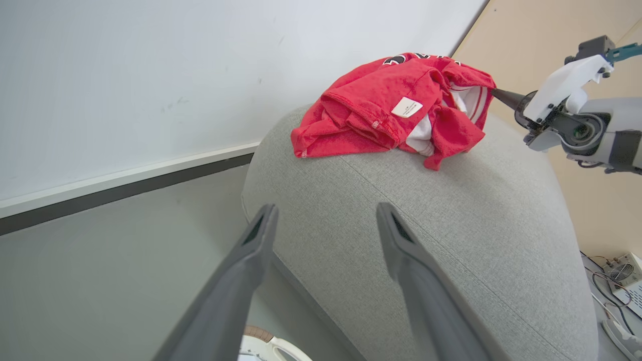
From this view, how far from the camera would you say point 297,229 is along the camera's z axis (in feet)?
1.253

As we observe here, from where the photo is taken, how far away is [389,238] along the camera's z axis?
0.087m

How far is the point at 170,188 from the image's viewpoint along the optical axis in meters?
0.584

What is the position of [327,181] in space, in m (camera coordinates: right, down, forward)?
(0.009, -0.014, 0.339)

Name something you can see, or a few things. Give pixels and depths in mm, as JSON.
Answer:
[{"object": "light-grey fabric seat", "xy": [451, 226], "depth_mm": 304}, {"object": "bright red striped clothing", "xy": [391, 107], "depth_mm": 321}]

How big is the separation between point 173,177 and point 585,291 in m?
0.771

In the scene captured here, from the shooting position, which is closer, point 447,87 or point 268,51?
point 447,87

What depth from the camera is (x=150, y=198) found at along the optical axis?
0.542 metres

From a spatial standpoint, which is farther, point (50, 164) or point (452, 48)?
point (452, 48)

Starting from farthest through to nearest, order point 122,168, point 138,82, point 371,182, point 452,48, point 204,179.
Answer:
1. point 452,48
2. point 204,179
3. point 122,168
4. point 138,82
5. point 371,182

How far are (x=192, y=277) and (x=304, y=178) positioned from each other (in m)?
0.310

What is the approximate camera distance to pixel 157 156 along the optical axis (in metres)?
0.514

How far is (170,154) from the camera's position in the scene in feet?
1.760

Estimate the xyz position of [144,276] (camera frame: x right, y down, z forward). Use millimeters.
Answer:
(-318, 153, 431)

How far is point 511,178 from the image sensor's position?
16.43 inches

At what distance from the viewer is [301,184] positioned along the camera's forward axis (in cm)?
35.8

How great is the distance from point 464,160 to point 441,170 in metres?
0.078

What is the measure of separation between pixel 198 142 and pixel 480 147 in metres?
0.602
